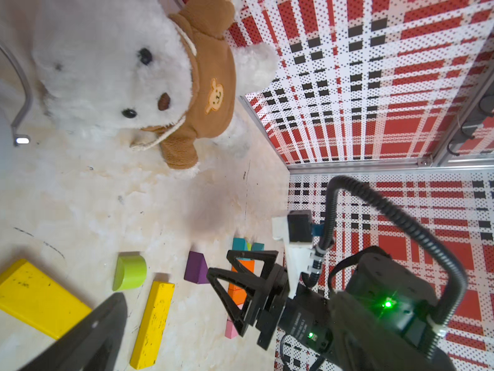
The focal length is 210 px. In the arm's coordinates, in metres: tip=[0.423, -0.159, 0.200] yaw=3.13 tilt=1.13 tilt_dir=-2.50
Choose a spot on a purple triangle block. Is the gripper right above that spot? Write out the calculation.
Purple triangle block: at (196, 268)
Where the gripper would land: (52, 259)
Gap right in the picture ≈ 0.180 m
Gap up in the picture ≈ -0.043 m
Picture right, in the arm's axes = (cos(yaw), sin(yaw)) = (cos(3.13), sin(3.13)) = (-1.000, 0.012)
Picture up, in the arm's axes = (-sin(yaw), cos(yaw)) = (-0.012, -1.000)
Move = gap right * picture right + gap up * picture up = 0.180 * (-1.000, 0.012) + (-0.043) * (-0.012, -1.000) = (-0.179, 0.045) m
New position = tip + move = (0.423, -0.159) + (-0.179, 0.045) = (0.244, -0.114) m
Distance to move = sqrt((-0.179)^2 + 0.045^2) = 0.185 m
Lined up (within 0.02 m)? 0.185 >= 0.02, so no
